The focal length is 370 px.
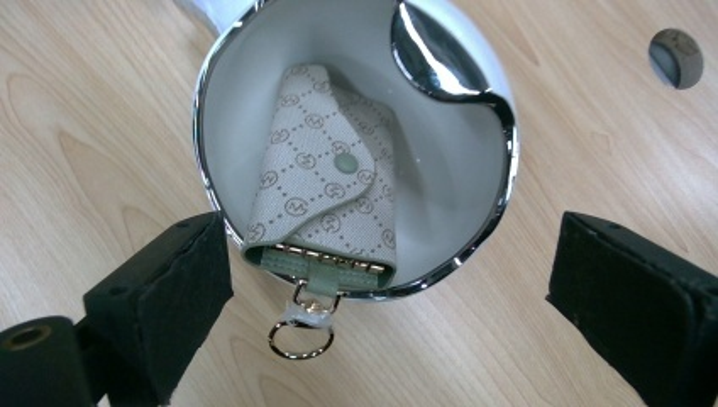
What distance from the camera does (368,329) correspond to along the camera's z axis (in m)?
0.226

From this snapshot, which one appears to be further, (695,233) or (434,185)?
(695,233)

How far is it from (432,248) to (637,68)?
0.248 metres

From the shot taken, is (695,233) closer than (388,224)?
No

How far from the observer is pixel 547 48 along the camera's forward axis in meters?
0.268

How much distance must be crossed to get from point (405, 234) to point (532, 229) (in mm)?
120

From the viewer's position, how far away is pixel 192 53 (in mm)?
227

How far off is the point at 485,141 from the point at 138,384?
0.133 m

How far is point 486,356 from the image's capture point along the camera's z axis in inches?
9.29

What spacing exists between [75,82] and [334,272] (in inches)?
7.69

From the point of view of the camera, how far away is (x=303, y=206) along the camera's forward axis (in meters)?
0.140

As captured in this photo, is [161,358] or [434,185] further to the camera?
[434,185]

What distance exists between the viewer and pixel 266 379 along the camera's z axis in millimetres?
213

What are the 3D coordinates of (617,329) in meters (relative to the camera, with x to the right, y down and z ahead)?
(0.052, 0.025, 0.073)

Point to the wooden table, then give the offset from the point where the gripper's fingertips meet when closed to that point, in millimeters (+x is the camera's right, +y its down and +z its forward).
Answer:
(77,134), offset (-172, -46, 99)

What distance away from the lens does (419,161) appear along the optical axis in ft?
0.630

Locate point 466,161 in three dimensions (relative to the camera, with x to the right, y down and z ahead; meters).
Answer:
(0.047, -0.018, 0.160)

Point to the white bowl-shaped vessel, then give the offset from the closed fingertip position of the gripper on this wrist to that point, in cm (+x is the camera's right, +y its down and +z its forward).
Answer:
[229, 102], offset (-6.6, -5.1, 5.1)

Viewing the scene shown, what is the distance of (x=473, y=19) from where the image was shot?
261 mm
